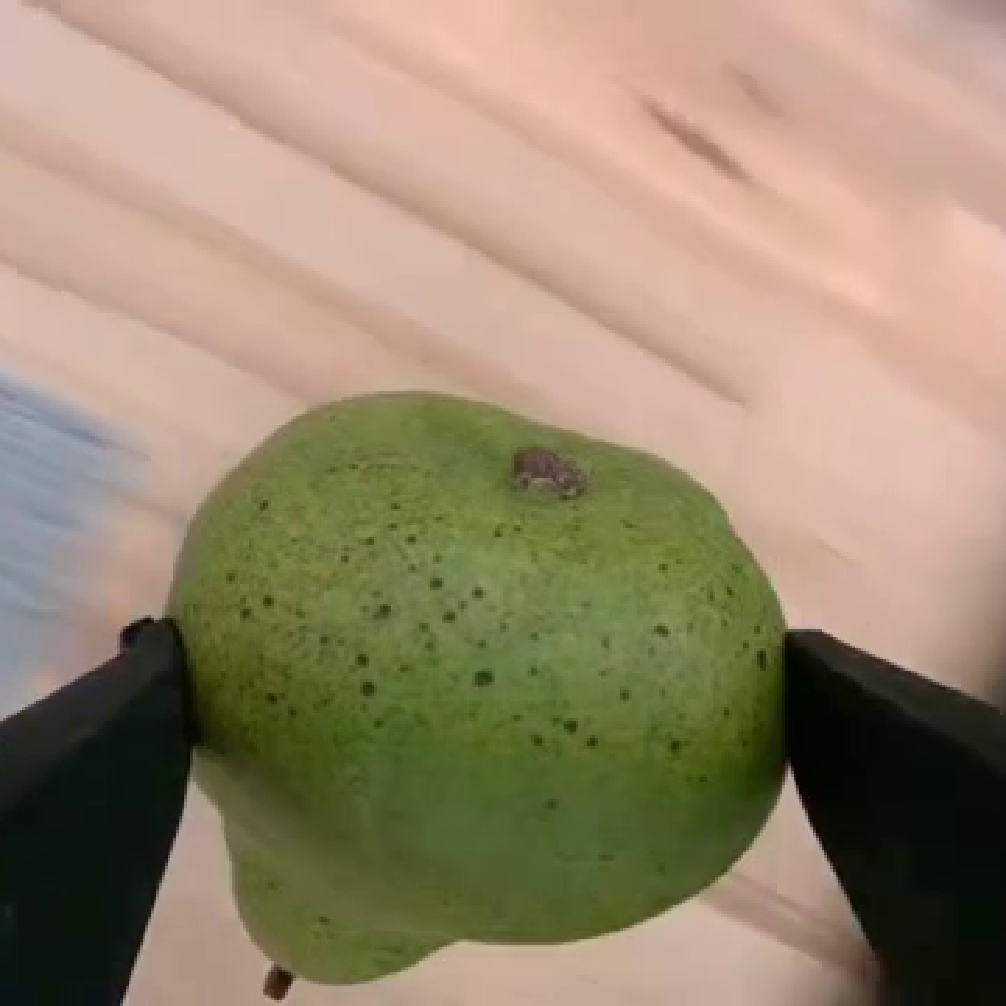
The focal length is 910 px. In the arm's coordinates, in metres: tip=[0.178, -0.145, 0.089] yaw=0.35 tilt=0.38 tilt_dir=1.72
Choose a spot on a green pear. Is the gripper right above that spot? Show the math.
Green pear: at (476, 672)
Spot straight below the gripper: (500, 663)
Offset right in the picture ≈ -0.006 m
Offset up in the picture ≈ 0.003 m
Picture right, in the arm's axes = (cos(yaw), sin(yaw)) = (cos(0.35), sin(0.35)) = (0.939, 0.343)
Picture up, in the arm's axes = (-sin(yaw), cos(yaw)) = (-0.343, 0.939)
Move = offset right × picture right + offset up × picture up = -0.006 × (0.939, 0.343) + 0.003 × (-0.343, 0.939) = (-0.007, 0.001) m
Target = tip + move = (0.178, -0.145) + (-0.007, 0.001) = (0.171, -0.144) m
Distance to move = √((-0.007)² + 0.001²) = 0.007 m
Lined up (within 0.02 m)? 0.007 < 0.02, so yes
